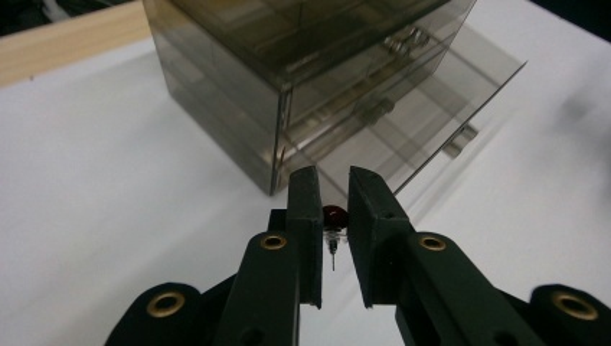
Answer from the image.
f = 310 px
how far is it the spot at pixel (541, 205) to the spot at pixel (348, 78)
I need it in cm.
21.1 cm
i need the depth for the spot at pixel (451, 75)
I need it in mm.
307 mm
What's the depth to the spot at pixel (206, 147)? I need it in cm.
24.6 cm
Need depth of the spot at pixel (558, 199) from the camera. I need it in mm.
272 mm
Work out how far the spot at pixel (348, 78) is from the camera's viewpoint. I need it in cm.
18.7 cm
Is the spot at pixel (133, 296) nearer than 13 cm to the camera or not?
no
